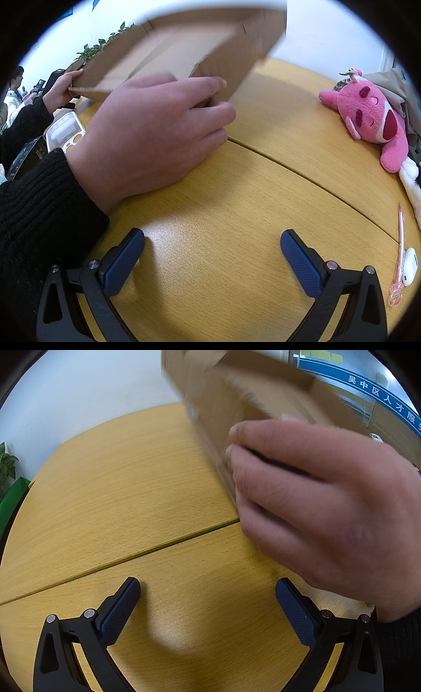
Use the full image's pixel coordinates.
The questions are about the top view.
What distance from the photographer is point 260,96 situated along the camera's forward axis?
0.257 meters

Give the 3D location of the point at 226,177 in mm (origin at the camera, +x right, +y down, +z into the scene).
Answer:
(14, -4, 146)

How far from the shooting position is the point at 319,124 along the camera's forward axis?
21.2 centimetres

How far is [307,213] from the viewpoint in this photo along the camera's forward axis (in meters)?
0.122

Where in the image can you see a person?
(13, 92)

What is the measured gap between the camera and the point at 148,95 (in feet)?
0.276

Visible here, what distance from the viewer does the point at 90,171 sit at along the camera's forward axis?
0.087 metres

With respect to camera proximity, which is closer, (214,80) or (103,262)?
(103,262)

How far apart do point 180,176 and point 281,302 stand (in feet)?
0.424

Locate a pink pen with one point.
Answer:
(400, 250)

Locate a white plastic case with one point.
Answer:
[66, 131]

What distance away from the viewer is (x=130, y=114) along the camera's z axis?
0.270 ft

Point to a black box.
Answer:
(29, 155)

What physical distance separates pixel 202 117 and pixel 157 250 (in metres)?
0.104

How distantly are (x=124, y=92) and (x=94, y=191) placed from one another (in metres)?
0.072

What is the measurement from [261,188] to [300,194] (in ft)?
0.126

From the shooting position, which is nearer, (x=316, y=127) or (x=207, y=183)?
(x=207, y=183)

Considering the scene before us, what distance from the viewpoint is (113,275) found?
6.2cm

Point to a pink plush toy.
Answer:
(374,118)

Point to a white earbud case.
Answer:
(411,266)

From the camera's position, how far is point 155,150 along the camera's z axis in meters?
0.102

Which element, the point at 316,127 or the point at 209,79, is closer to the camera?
the point at 209,79

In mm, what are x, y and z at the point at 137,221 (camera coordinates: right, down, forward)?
(-61, 32, 121)
